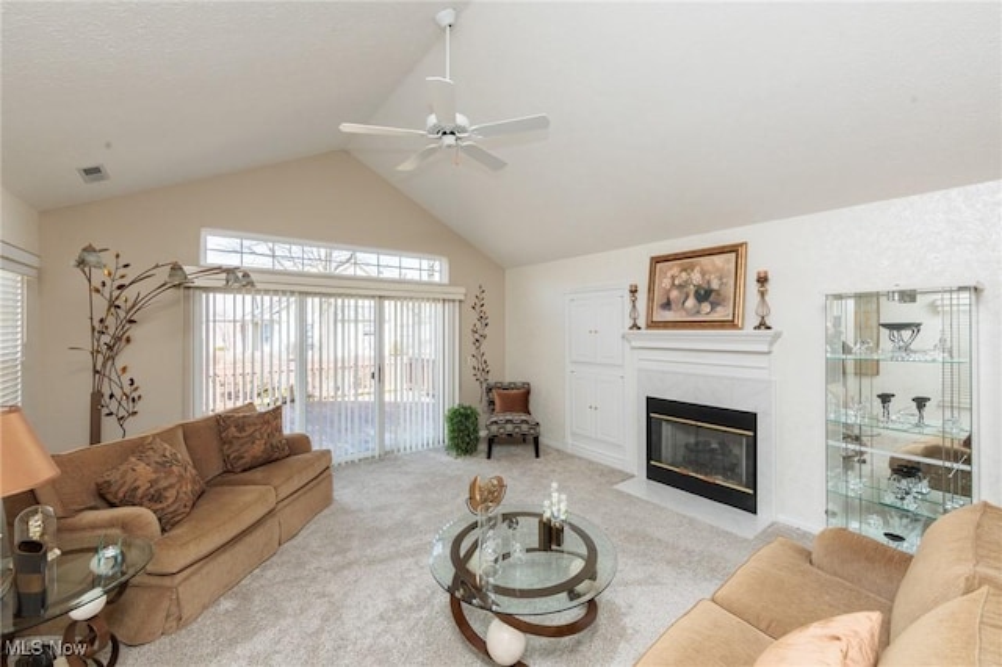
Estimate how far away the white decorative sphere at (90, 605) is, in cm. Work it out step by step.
Opposite edges: (101, 590), (72, 620)
Real span ≈ 17.5 cm
Apparent span = sqrt((101 - 72)^2 + (620 - 590)^2) = 42 px
Focal length ≈ 420 px
Distance from the camera = focal length * real span / apparent span = 420 * 17.5 / 42 = 175.0 cm
